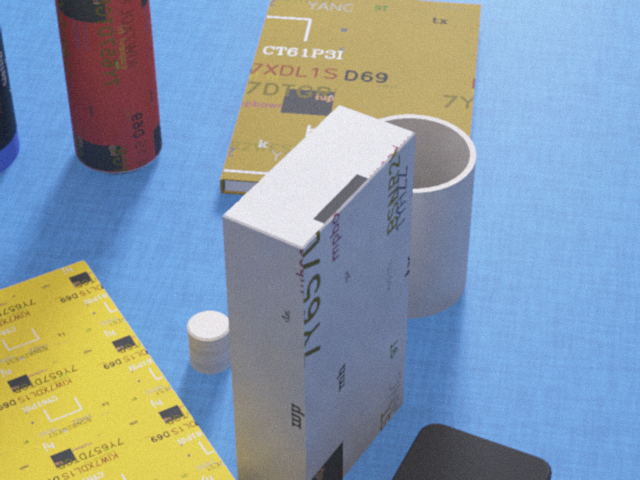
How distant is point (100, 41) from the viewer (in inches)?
33.63

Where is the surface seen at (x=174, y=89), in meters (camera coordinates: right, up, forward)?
(-0.094, 0.097, 0.988)

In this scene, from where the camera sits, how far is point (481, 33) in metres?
1.037

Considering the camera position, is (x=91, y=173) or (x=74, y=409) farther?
(x=91, y=173)

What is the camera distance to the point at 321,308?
0.644 meters

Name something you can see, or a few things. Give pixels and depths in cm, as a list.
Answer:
- book (350, 72): 98.3 cm

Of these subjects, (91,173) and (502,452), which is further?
(91,173)

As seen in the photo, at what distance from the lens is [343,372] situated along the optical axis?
691 millimetres

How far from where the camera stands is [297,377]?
0.657m

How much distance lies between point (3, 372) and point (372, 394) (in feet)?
0.623

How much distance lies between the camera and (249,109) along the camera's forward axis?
952 millimetres

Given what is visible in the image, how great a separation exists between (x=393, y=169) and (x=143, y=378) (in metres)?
0.193

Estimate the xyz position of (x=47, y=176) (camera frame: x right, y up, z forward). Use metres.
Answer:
(-0.164, 0.038, 0.920)

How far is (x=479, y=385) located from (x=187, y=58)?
34.5cm

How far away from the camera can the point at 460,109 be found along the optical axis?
95.1cm

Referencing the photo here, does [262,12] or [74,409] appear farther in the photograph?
[262,12]

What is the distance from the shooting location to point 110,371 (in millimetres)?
775

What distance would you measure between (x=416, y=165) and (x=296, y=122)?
5.06 inches
